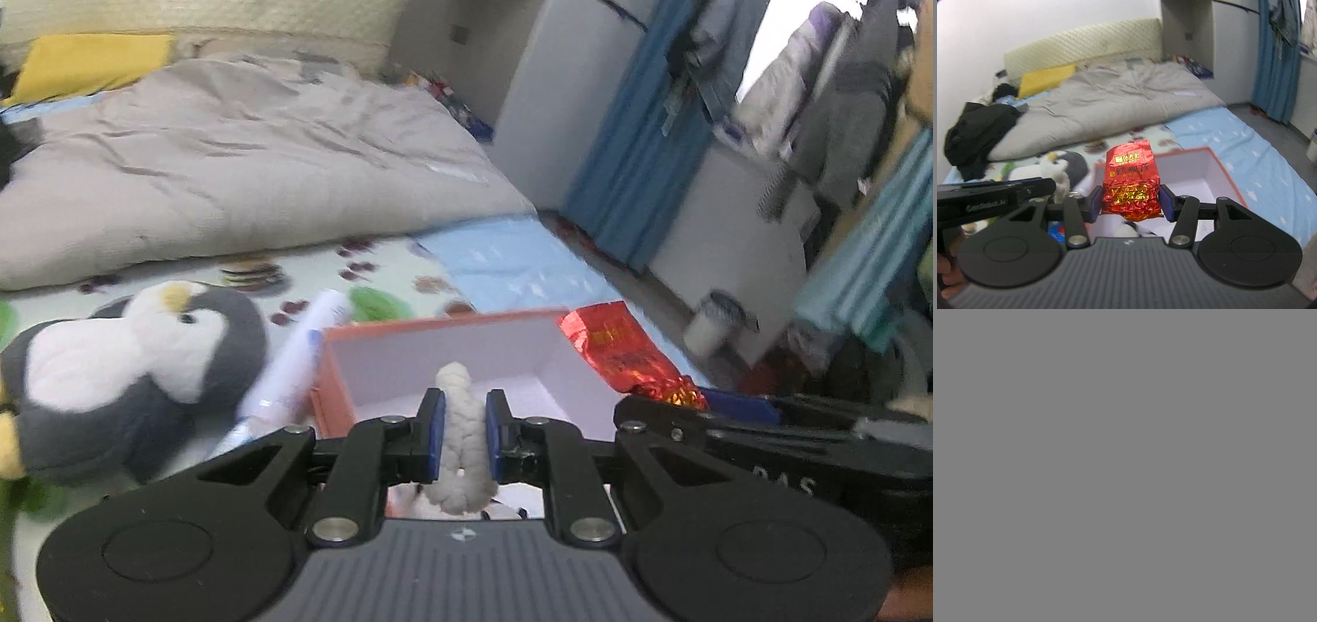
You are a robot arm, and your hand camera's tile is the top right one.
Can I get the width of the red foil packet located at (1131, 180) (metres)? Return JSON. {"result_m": 0.049}
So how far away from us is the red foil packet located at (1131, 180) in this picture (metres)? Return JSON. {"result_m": 0.147}
